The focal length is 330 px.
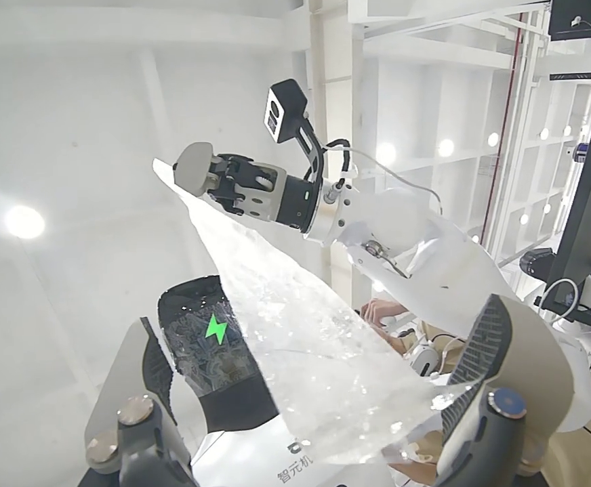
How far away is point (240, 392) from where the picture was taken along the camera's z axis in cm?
51.8

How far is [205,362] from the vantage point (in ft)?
1.71

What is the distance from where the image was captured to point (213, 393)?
0.52 m

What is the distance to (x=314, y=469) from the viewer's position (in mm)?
364

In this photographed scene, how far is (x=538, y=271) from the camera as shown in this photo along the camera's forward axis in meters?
1.55

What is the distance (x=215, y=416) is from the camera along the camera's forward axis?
1.672 ft

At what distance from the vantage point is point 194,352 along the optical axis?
0.53 metres

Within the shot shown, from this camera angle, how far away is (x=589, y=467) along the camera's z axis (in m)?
0.51

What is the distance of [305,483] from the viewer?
0.35 meters
